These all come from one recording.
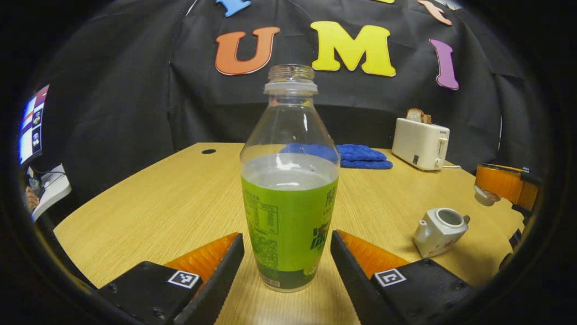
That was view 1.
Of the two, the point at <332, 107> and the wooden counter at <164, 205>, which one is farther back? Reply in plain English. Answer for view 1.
The point at <332, 107>.
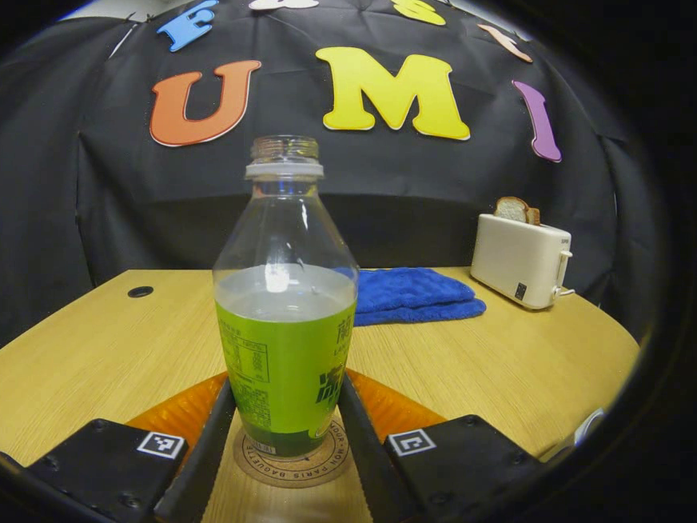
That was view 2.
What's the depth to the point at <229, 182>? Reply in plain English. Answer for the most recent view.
18.4in, roughly.
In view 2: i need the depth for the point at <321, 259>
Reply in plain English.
About 3.7in.
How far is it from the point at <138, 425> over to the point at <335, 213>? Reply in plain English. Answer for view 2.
It's about 19.8in.
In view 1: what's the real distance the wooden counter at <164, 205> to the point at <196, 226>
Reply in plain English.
Roughly 4.0in.
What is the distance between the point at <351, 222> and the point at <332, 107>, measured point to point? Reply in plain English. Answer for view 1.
Close to 20.5in.
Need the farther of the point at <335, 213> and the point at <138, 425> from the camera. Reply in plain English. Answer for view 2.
The point at <335, 213> is the more distant one.
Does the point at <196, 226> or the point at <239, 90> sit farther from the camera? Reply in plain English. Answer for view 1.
The point at <239, 90> is more distant.
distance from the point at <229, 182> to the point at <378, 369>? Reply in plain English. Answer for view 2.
My estimate is 18.6in.
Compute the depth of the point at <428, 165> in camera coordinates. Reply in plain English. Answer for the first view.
It's roughly 16.2in from the lens.
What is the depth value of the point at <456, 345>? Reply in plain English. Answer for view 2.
Roughly 11.3in from the viewpoint.
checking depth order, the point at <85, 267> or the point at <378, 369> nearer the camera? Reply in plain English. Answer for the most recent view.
The closer one is the point at <378, 369>.
